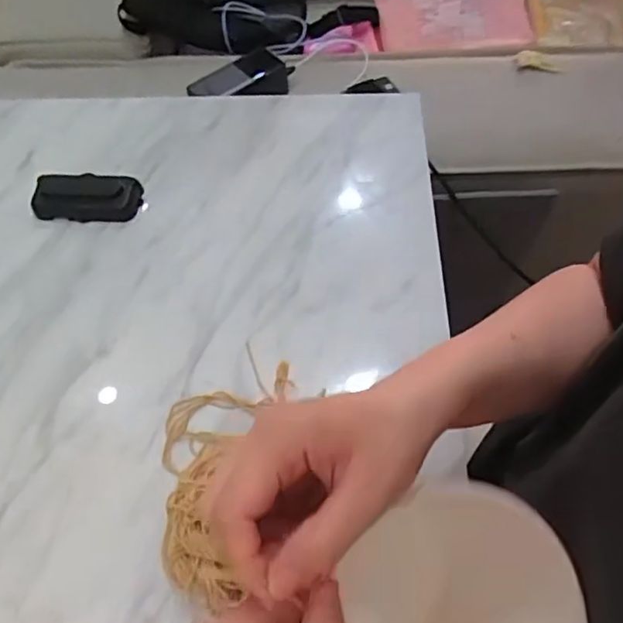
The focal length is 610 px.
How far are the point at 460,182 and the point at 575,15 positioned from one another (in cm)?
55.9

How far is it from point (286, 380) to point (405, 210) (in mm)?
229

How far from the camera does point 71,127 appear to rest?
697mm

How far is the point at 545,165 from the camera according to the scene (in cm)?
75.0

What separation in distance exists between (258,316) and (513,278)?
0.337m

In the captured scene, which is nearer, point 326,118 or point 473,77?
point 326,118

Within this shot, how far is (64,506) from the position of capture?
1.687 feet

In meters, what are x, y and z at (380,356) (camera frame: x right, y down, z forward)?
(0.064, 0.039, 0.548)

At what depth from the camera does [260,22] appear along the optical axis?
87.7 cm

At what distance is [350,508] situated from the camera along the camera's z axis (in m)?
0.277

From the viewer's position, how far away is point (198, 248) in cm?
62.1

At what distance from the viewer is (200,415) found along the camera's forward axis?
52.8 centimetres

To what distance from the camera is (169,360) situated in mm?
562

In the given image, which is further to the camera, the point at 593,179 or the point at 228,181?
the point at 593,179

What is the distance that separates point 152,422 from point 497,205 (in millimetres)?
461

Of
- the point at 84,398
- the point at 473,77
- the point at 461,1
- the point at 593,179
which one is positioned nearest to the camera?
the point at 84,398

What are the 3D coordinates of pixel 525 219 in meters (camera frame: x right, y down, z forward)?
(0.265, -0.115, 0.723)

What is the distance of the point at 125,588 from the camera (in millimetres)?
481

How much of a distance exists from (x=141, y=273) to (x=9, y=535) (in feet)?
0.822

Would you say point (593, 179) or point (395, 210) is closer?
point (395, 210)

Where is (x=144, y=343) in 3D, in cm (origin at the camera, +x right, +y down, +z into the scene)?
(-15.1, 2.7, 57.0)

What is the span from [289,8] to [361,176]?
1.472 ft

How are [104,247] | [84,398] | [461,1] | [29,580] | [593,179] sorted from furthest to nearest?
[461,1] > [593,179] > [104,247] > [84,398] > [29,580]
